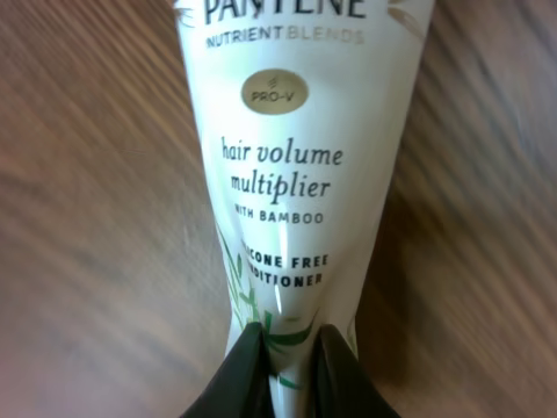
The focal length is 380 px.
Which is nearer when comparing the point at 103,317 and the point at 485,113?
the point at 485,113

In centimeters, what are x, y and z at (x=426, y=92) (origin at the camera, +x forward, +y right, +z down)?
(10.2, 4.1, -3.2)

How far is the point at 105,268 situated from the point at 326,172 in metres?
0.12

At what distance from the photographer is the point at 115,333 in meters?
0.17

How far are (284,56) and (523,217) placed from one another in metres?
0.08

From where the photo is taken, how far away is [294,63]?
7.8 cm

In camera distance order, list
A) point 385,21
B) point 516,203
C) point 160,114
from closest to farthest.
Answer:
point 385,21, point 516,203, point 160,114

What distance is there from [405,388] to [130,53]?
150 millimetres

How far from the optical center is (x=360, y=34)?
0.260ft

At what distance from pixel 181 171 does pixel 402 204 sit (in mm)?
75

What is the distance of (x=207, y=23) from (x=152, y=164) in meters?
0.07

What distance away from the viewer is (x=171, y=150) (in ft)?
0.43

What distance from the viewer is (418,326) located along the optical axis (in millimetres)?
125

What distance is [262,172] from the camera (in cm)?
8.0

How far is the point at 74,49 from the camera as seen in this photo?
0.13 meters

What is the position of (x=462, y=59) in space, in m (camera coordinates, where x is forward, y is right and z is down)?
(0.097, 0.049, -0.039)

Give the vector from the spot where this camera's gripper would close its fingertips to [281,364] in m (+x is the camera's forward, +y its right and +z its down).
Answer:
(-0.020, -0.002, -0.004)

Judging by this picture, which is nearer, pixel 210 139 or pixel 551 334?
pixel 210 139

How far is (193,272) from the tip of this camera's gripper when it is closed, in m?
0.06

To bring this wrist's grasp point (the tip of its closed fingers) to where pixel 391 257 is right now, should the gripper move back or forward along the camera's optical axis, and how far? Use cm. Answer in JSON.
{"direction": "forward", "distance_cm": 2.5}

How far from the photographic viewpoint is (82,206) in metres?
0.15

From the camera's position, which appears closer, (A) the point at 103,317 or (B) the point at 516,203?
(B) the point at 516,203

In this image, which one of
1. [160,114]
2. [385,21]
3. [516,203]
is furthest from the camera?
[160,114]

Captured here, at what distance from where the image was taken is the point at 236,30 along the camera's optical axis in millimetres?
80

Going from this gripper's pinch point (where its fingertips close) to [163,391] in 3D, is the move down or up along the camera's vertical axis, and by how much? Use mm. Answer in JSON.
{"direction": "down", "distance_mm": 49}

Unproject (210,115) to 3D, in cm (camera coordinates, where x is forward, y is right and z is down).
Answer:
(8.7, -1.5, -2.1)

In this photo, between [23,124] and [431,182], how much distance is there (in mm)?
151
